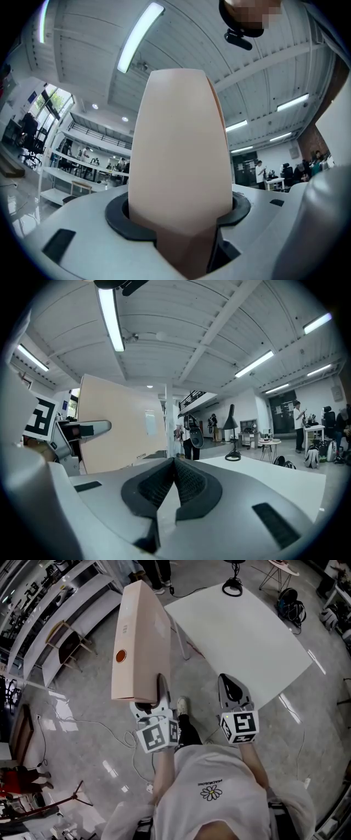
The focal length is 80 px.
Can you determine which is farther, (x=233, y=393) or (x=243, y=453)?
(x=233, y=393)

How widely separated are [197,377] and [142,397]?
3160mm

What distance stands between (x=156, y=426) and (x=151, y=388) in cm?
373.3

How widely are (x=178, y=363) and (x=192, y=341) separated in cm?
86.3

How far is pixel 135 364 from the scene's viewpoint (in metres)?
2.06

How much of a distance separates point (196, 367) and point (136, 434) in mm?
2813

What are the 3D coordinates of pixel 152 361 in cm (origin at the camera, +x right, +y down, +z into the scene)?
(-63.7, -160.1, 203.7)

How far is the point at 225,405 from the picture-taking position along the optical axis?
15.111ft

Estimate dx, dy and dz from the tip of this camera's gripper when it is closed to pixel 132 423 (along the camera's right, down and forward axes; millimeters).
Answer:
(-127, -34, 139)

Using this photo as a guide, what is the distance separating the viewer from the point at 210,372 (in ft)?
8.51

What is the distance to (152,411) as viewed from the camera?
340 millimetres

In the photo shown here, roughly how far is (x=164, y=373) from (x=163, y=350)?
0.94 meters

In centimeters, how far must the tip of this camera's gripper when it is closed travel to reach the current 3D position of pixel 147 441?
20.2

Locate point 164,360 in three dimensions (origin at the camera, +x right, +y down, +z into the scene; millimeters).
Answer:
(-296, -1616, 2065)

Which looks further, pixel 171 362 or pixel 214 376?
pixel 214 376

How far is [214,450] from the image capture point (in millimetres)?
3099

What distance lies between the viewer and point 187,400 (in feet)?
18.33

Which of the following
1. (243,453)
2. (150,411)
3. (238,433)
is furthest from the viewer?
(238,433)

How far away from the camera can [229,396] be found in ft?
14.20

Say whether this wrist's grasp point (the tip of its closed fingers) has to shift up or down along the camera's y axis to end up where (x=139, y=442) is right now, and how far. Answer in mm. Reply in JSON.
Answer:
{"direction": "down", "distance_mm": 30}

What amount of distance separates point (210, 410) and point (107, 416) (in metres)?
6.07

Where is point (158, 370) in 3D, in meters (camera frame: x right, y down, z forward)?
(-0.521, -1.545, 2.471)

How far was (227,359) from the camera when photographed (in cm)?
189.0

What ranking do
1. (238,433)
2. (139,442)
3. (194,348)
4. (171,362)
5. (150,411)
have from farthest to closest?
(238,433)
(171,362)
(194,348)
(150,411)
(139,442)

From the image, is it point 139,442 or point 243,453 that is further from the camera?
point 243,453

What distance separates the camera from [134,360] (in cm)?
189.1

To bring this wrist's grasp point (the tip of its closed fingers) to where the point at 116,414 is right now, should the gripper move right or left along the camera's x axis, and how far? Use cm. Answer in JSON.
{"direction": "left", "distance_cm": 15.6}
